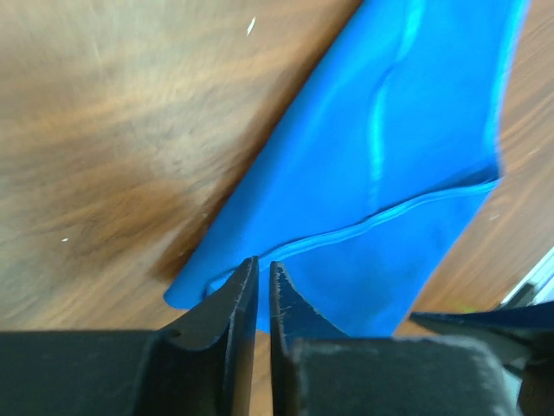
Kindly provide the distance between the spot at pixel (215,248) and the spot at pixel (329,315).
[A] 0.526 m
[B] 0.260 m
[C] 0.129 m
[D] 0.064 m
[C] 0.129 m
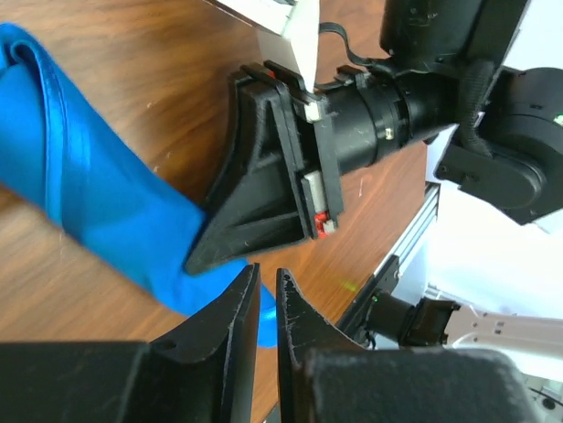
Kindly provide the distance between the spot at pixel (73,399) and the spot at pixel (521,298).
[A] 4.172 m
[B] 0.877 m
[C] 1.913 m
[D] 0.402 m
[B] 0.877 m
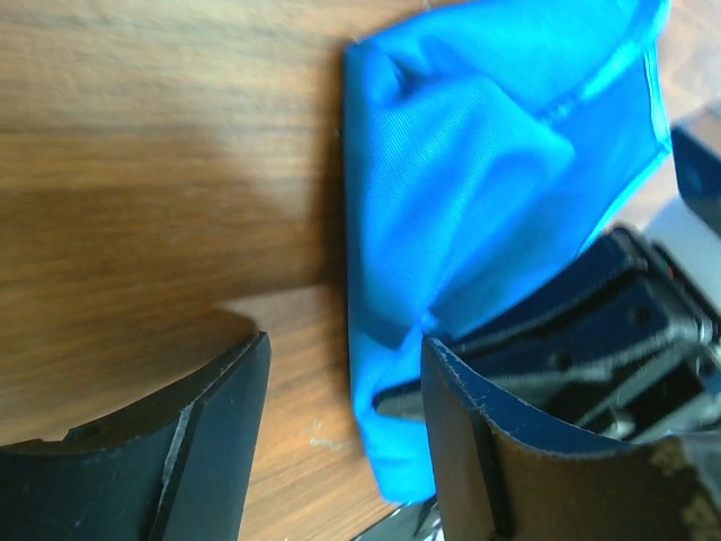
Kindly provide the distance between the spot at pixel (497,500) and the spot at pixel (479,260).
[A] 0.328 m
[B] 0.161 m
[B] 0.161 m
